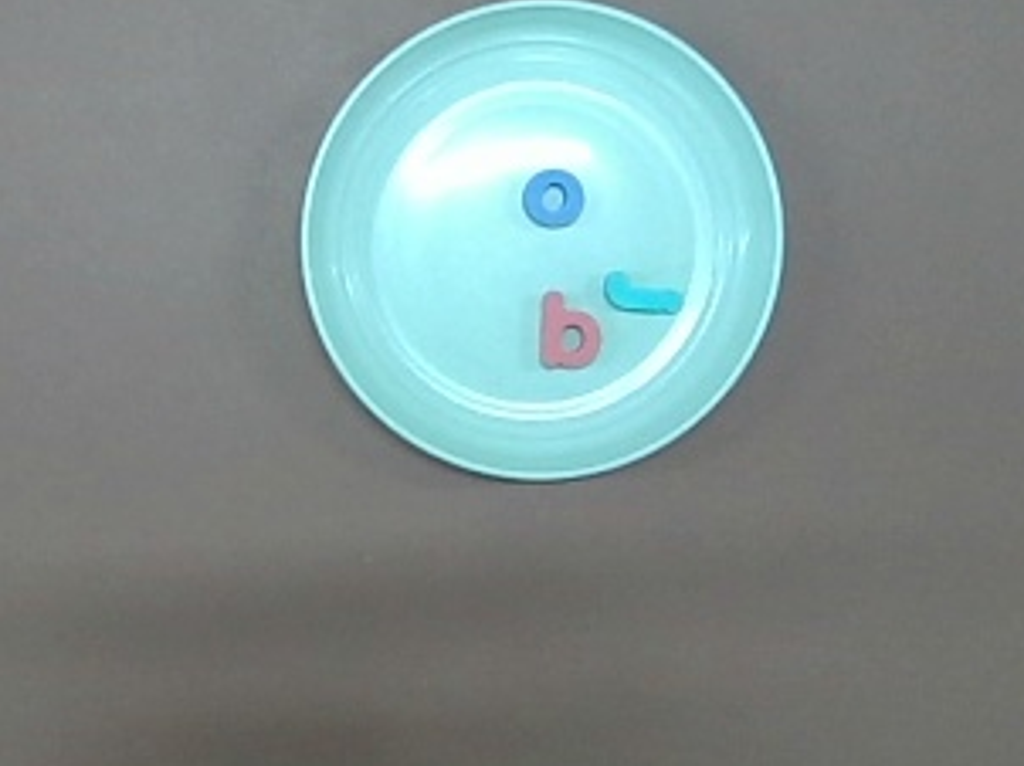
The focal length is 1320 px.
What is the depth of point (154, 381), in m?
0.573
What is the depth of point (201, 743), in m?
0.580
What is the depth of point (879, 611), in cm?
56.8
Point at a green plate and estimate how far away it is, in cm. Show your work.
Location: (540, 205)
Endpoints: (303, 240), (781, 240)
Apparent size = 781 - 303 = 478 px
Actual size ≈ 19.7 cm
Depth = focal length * actual size / apparent size = 1320 * 19.7 / 478 = 54.4 cm
